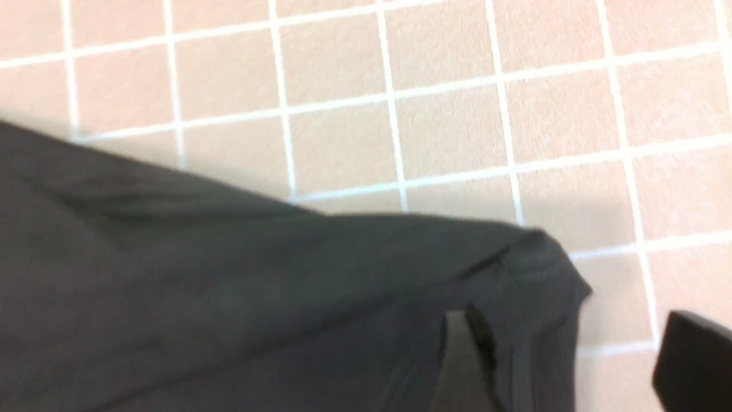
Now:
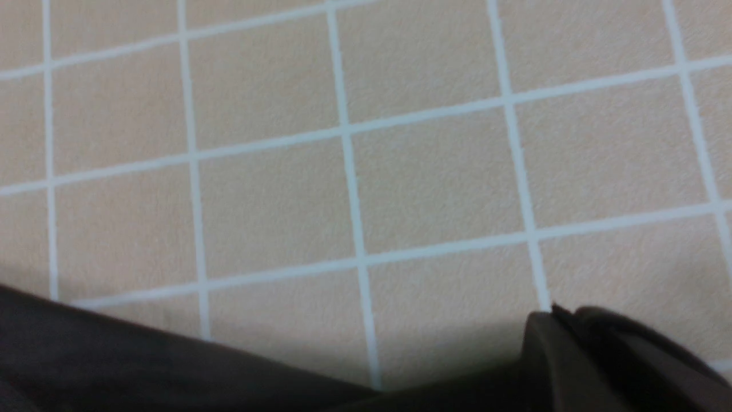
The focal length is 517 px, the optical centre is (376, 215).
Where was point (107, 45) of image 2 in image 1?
out of view
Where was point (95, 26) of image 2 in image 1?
out of view
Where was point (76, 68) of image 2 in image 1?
out of view
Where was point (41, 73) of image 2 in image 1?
out of view
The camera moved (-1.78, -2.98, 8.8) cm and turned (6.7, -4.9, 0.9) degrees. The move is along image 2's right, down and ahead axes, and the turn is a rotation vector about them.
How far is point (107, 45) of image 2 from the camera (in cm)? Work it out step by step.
Same point in image 1: out of view, so can't triangulate
Depth ≈ 15.9 cm
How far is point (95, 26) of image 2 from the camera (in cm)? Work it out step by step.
Same point in image 1: out of view, so can't triangulate
Depth ≈ 16.1 cm
